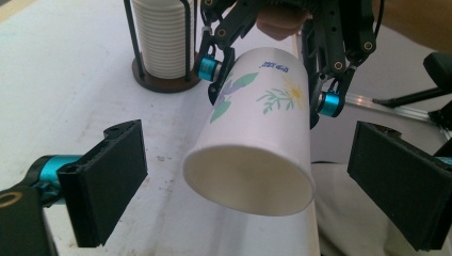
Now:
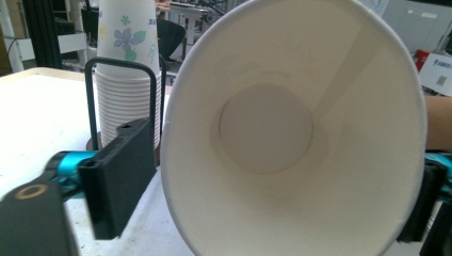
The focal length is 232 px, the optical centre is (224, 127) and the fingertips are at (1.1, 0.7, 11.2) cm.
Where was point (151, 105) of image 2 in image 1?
[187, 33]
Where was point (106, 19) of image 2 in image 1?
out of view
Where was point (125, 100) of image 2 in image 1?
[162, 28]
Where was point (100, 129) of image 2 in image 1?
[142, 52]
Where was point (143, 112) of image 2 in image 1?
[180, 38]
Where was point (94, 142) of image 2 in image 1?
[138, 64]
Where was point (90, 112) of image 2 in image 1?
[131, 34]
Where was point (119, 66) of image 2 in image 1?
out of view
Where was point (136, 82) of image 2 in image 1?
[172, 10]
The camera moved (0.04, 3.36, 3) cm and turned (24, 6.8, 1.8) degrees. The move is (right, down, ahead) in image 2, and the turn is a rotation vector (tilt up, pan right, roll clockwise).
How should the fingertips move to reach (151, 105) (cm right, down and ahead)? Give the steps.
Same point in image 1: (187, 33)
Lens distortion: small
With the camera's turn undone = (187, 33) rotated by (-24, -6.8, -1.8) degrees = (160, 135)
Disparity in y = 135 - 105 = 30 px
Pixels from centre = 135 - 127 = 8 px
Depth = (focal length * move down - pixels from centre * move ahead) / disparity = (232 * 3.36 - 8 * 3) / 30 = (779.52 - 24) / 30 = 755.52 / 30 = 25.2 cm
Right of the camera = (x - centre x) * depth / focal length = (151 - 224) * 25.2 / 232 = -7.9 cm
Down from the camera = (y - centre y) * depth / focal length = (105 - 127) * 25.2 / 232 = -2.4 cm
From the fingertips = (right, down, depth) - fingertips = (-7.9, -2.4, 25.2) - (1.1, 0.7, 11.2) = (-9.0, -3.1, 14.0) cm
If I closed now, would that point be between the fingertips? no
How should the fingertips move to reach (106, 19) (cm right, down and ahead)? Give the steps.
Same point in image 1: out of view, so can't triangulate
Depth by eye ~ 22.5 cm
Right of the camera ~ -11.7 cm
Down from the camera ~ -10.6 cm
From the fingertips = (right, down, depth) - fingertips = (-11.7, -10.6, 22.5) - (1.1, 0.7, 11.2) = (-12.8, -11.3, 11.3) cm
If I closed now, would that point be between the fingertips? no
